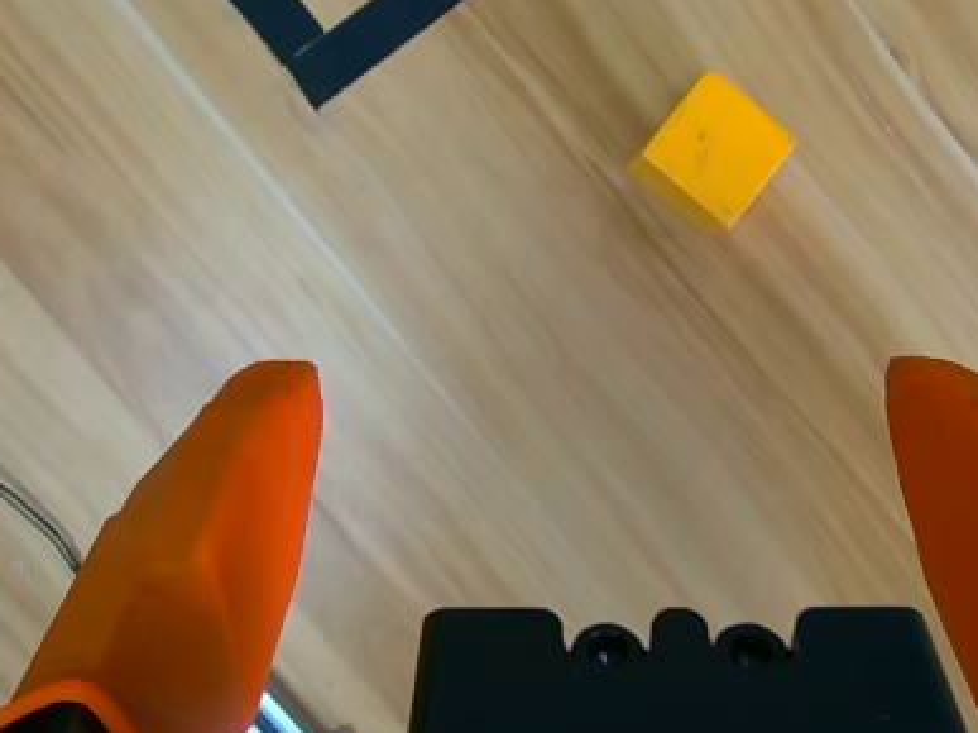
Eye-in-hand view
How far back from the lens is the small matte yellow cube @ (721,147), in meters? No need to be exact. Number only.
0.34
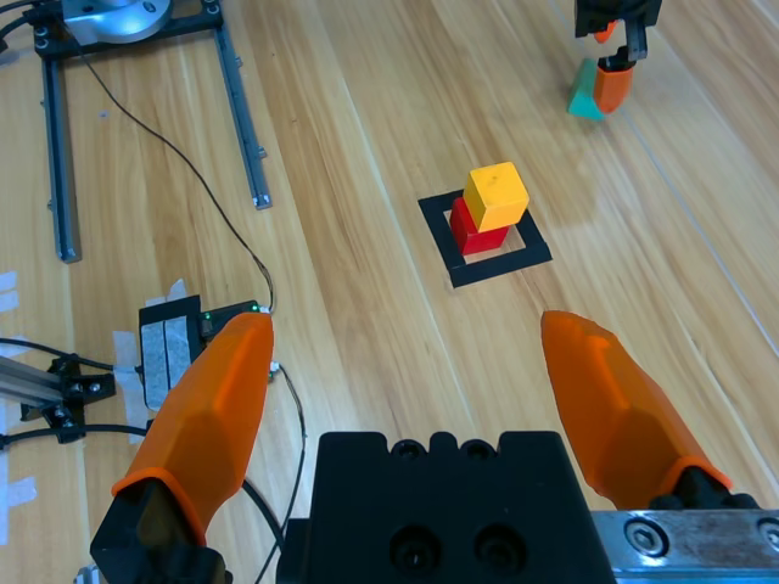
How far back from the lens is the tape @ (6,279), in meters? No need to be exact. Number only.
0.45
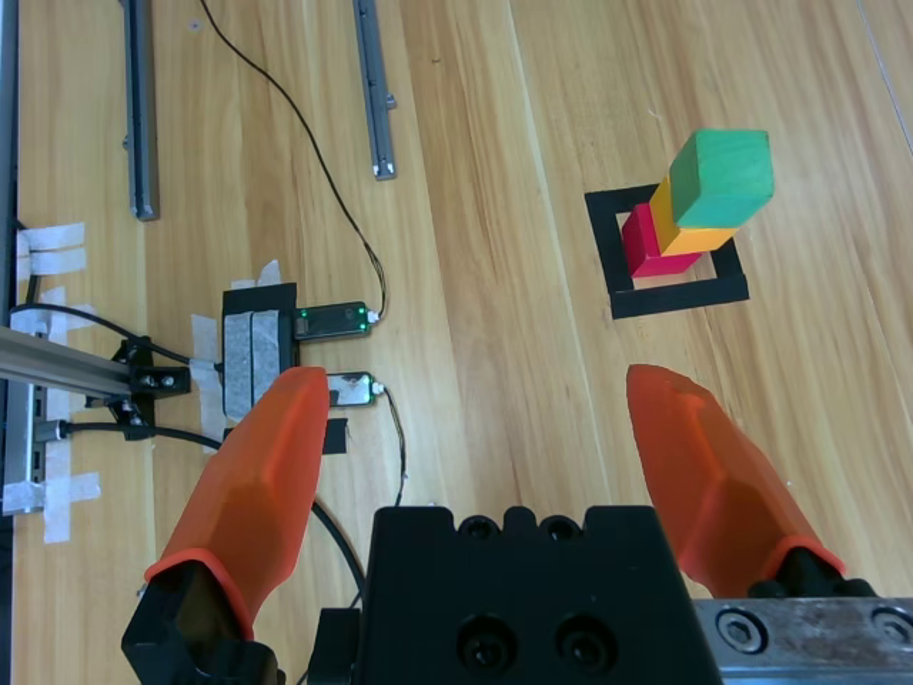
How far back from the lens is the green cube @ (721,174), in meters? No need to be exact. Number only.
0.29
